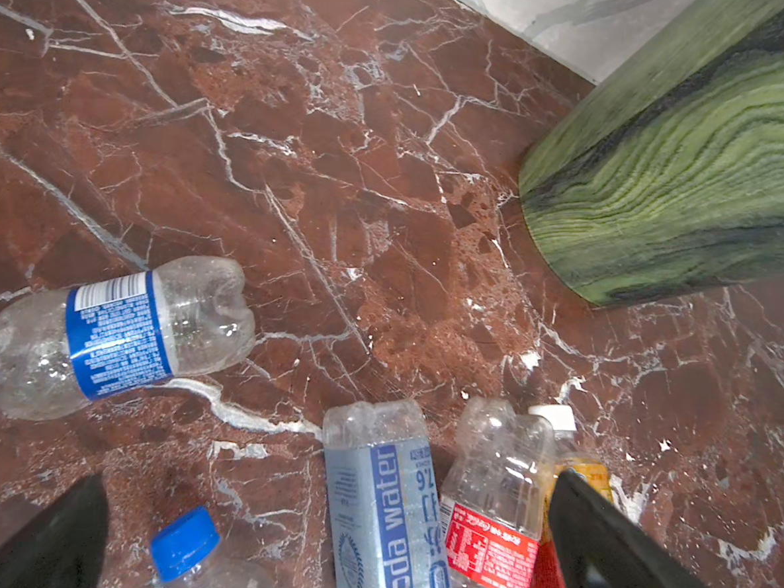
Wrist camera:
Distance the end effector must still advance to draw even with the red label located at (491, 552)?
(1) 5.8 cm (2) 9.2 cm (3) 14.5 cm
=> (2) 9.2 cm
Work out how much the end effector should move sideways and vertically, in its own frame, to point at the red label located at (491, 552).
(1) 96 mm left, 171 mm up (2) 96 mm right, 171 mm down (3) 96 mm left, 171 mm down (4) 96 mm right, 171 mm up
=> (2) 96 mm right, 171 mm down
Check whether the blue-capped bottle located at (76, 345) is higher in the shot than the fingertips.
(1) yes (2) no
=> (1) yes
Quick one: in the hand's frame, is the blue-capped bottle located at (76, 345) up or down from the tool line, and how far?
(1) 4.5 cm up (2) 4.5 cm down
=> (2) 4.5 cm down
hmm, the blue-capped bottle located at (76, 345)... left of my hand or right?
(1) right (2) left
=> (2) left
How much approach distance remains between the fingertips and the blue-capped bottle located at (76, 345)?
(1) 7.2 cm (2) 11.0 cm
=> (2) 11.0 cm
